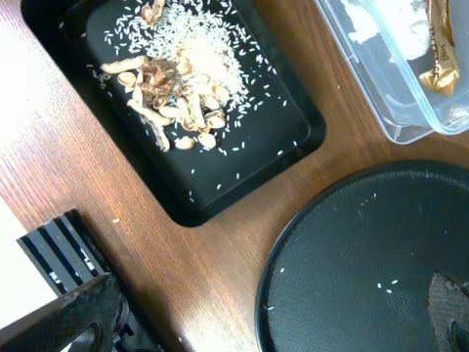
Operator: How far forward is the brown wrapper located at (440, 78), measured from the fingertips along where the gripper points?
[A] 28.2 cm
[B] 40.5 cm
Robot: [A]
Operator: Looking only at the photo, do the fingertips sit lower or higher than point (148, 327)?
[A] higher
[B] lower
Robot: [A]
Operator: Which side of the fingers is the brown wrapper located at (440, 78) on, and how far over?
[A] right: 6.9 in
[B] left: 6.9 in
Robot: [A]
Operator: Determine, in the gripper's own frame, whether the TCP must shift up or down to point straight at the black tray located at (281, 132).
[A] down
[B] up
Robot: [A]
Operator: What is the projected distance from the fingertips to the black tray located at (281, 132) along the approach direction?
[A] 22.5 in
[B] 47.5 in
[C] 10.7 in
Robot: [C]
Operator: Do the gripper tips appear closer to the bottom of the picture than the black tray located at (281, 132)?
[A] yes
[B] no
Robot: [A]
